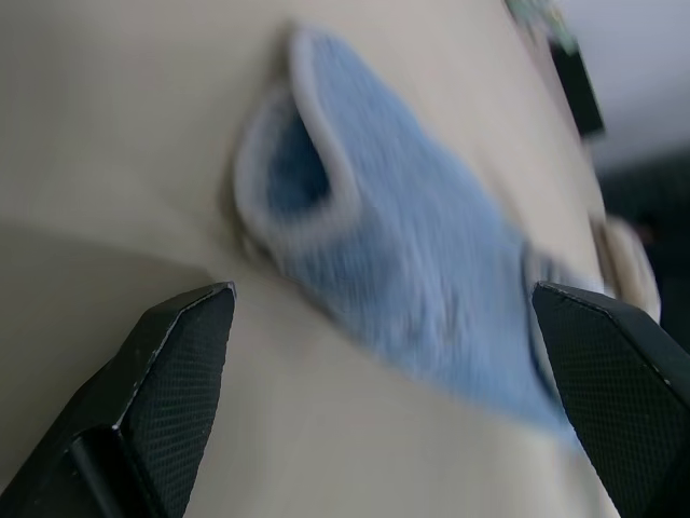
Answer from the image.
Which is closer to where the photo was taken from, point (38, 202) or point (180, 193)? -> point (38, 202)
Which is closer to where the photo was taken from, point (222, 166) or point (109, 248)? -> point (109, 248)
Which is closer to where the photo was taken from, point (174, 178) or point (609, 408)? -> point (609, 408)
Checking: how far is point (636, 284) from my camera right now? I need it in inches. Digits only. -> 22
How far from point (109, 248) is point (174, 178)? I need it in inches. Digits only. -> 1
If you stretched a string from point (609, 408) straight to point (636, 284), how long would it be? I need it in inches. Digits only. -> 24
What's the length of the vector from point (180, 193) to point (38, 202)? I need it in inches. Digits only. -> 1
